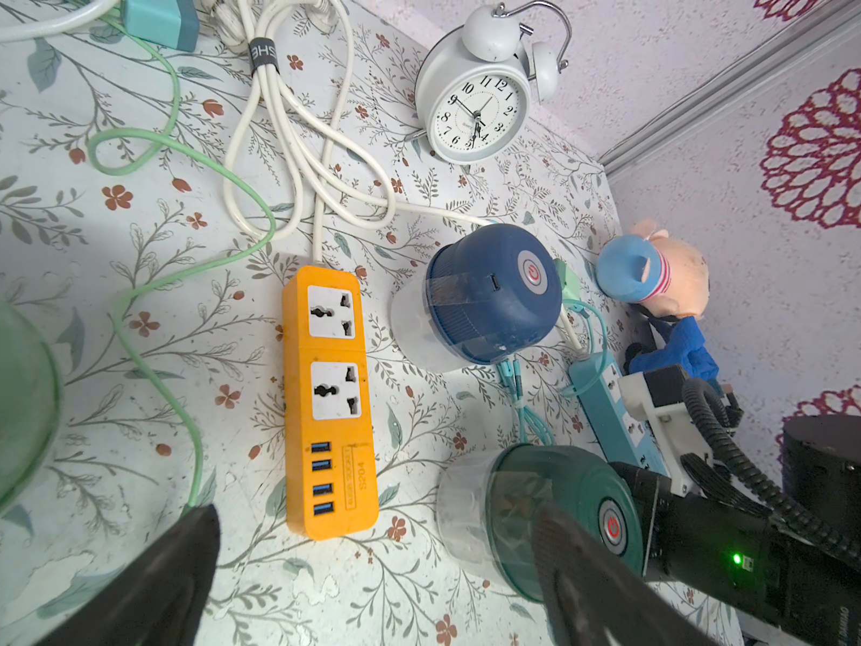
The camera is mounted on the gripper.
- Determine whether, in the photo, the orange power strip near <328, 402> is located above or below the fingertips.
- In the photo, the orange power strip near <328, 402> is above the fingertips.
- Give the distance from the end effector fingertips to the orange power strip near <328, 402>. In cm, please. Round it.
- From the end effector fingertips to the orange power strip near <328, 402> it is 13 centimeters.
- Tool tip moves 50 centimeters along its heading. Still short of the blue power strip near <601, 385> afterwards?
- nope
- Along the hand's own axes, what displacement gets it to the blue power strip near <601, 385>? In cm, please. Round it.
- Using the gripper's own axes, the move from the fingertips to the blue power strip near <601, 385> is 23 centimeters right, 15 centimeters down and 25 centimeters forward.
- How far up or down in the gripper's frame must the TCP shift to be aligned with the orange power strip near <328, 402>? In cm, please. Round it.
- The up/down offset of the orange power strip near <328, 402> from the tool axis, in the gripper's frame, is 5 centimeters down.
